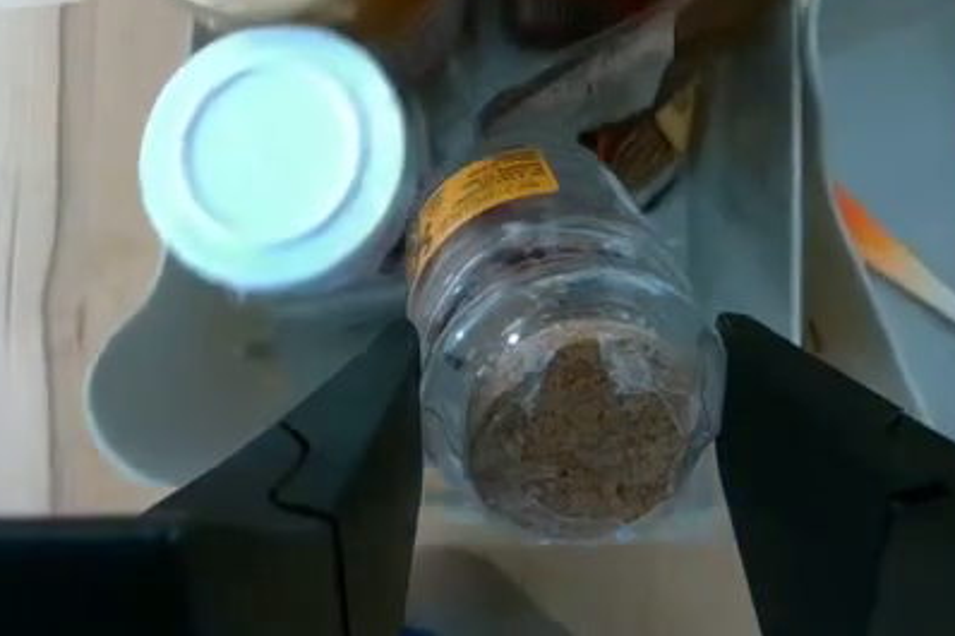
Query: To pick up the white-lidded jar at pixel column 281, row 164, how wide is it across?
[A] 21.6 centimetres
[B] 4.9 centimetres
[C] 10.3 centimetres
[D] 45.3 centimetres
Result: B
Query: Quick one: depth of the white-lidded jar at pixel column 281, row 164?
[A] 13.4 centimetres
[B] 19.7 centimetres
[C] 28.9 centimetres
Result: A
